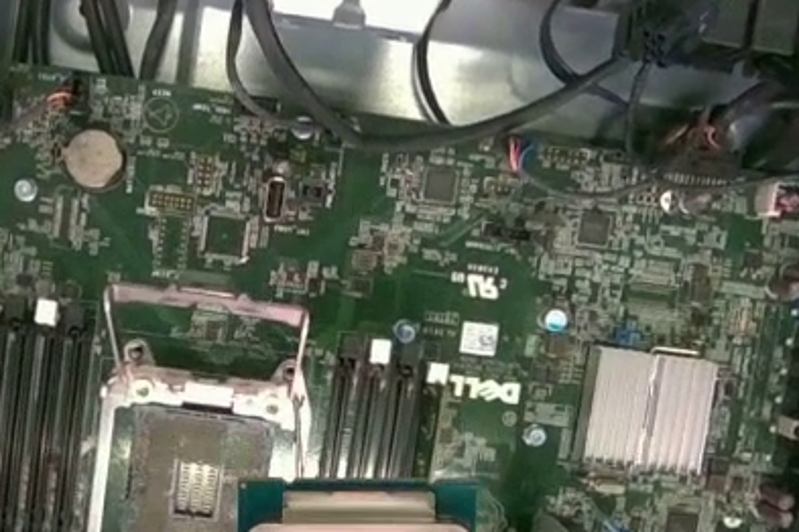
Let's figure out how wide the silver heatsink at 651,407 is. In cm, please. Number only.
4.6

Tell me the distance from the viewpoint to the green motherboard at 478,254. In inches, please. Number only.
11.6

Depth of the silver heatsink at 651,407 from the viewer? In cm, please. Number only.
29.1

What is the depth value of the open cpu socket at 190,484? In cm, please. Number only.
29.6

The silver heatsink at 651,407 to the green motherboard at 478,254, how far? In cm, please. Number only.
8.4

